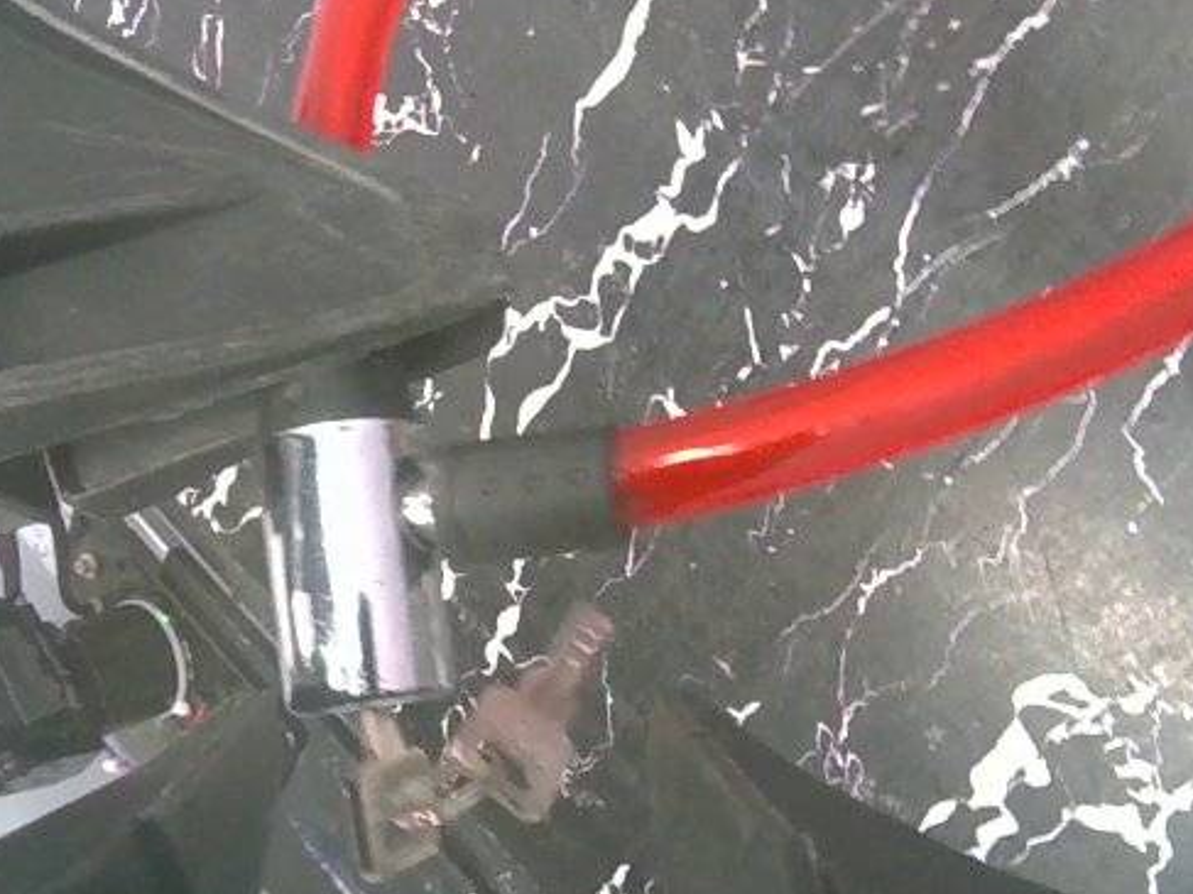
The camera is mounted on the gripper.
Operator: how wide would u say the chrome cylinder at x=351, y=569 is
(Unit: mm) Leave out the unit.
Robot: 23
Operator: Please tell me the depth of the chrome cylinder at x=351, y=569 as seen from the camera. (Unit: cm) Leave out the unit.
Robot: 14.5
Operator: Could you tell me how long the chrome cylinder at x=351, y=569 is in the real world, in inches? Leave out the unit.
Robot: 1.5
